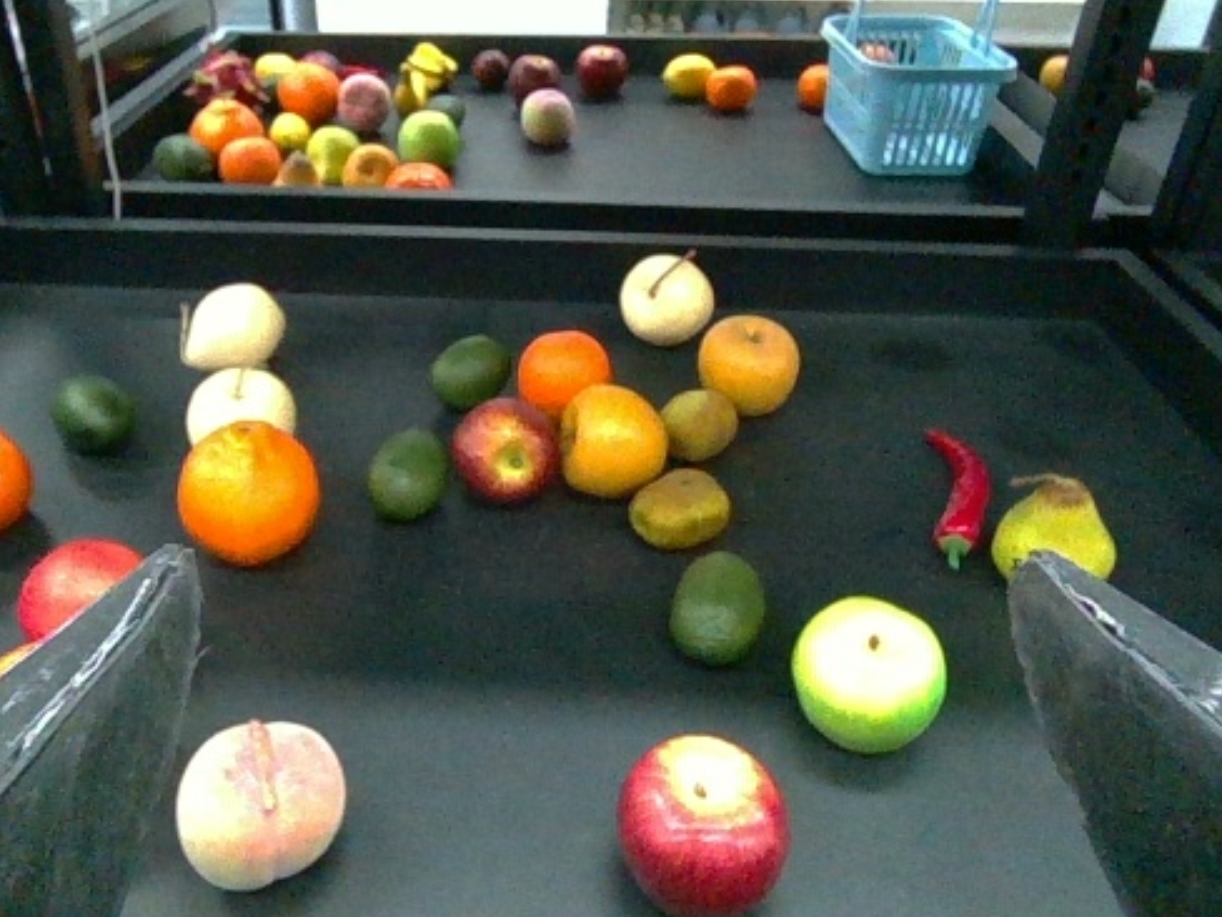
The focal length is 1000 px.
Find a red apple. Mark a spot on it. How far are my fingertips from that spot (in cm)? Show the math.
Where the fingertips would meet: at (594, 587), depth ≈ 10.0 cm
Red apple: at (704, 825), depth ≈ 47.2 cm
Ahead = object depth - fingertip depth = 47.2 - 10.0 = 37.2 cm
Right of the fingertips ≈ 8.2 cm
Down from the fingertips ≈ 19.8 cm
Total distance = √(ahead² + right² + down²) = √(37.2² + 8.2² + 19.8²) = 42.9 cm
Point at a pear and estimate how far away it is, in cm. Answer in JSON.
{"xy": [1055, 524], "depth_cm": 65.9}
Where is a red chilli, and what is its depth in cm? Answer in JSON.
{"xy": [960, 492], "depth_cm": 73.9}
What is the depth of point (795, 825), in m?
0.533
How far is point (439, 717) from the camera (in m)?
0.596
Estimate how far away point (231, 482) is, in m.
0.673
